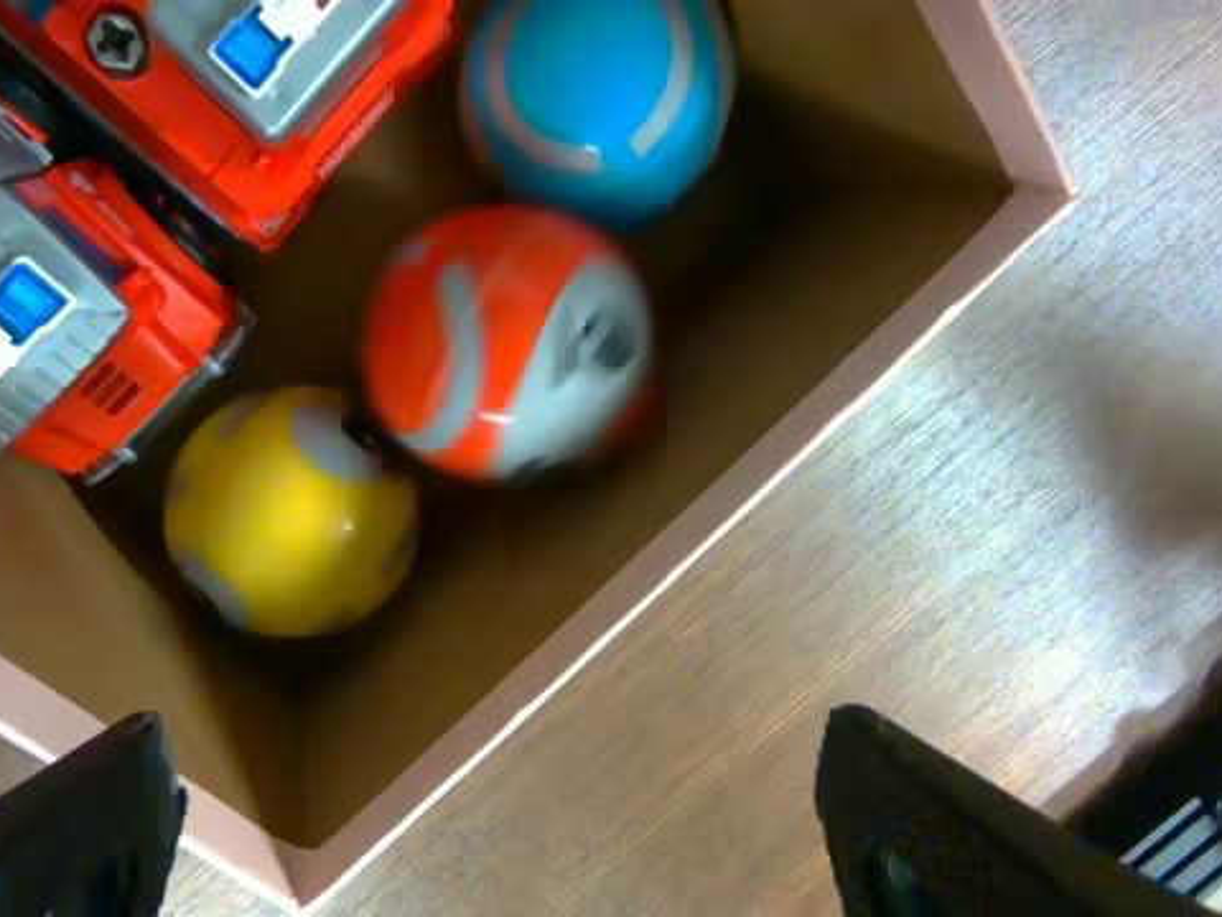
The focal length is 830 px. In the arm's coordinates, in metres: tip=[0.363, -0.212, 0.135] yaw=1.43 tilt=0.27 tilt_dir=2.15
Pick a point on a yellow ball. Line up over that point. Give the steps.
Yellow ball: at (291, 536)
Spot straight below the gripper: (414, 486)
Error right in the image ≈ -0.027 m
Error up in the image ≈ -0.006 m
Image right, in the arm's axes = (cos(yaw), sin(yaw)) = (cos(1.43), sin(1.43)) = (0.140, 0.990)
Image up, in the arm's axes = (-sin(yaw), cos(yaw)) = (-0.990, 0.140)
Move = error right · image right + error up · image up = -0.027 · (0.140, 0.990) + (-0.006) · (-0.990, 0.140) = (0.002, -0.028) m
Target = tip + move = (0.363, -0.212) + (0.002, -0.028) = (0.365, -0.240) m
Length of the move = √(0.002² + (-0.028)²) = 0.028 m
Lined up to begin with (within 0.02 m)? 0.028 ≥ 0.02, so no
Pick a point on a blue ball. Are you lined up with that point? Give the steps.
Blue ball: at (596, 92)
Spot straight below the gripper: (414, 486)
Error right in the image ≈ 0.037 m
Error up in the image ≈ 0.083 m
Image right, in the arm's axes = (cos(yaw), sin(yaw)) = (cos(1.43), sin(1.43)) = (0.140, 0.990)
Image up, in the arm's axes = (-sin(yaw), cos(yaw)) = (-0.990, 0.140)
Move = error right · image right + error up · image up = 0.037 · (0.140, 0.990) + 0.083 · (-0.990, 0.140) = (-0.077, 0.048) m
Target = tip + move = (0.363, -0.212) + (-0.077, 0.048) = (0.286, -0.164) m
Length of the move = √((-0.077)² + 0.048²) = 0.091 m
Lined up (within 0.02 m)? 0.091 ≥ 0.02, so no
